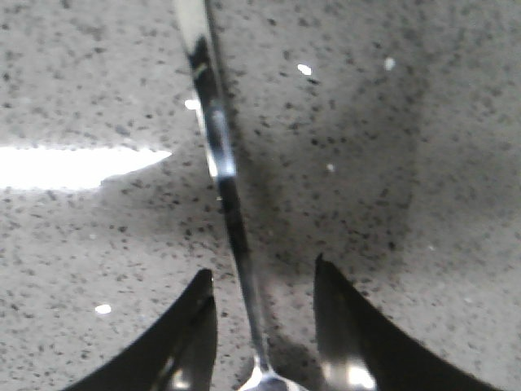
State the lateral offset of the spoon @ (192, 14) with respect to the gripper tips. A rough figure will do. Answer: 0.02 m to the left
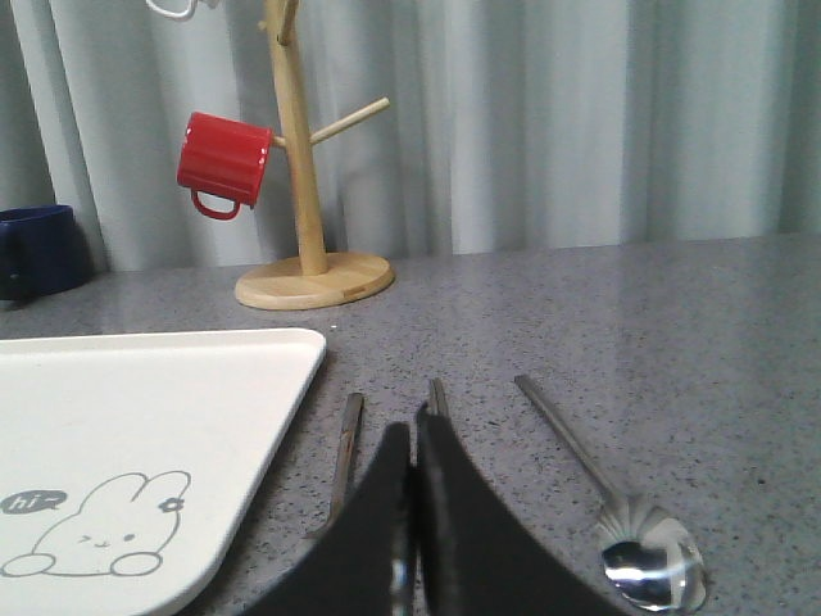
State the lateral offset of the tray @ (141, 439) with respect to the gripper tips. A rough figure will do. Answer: 0.15 m to the left
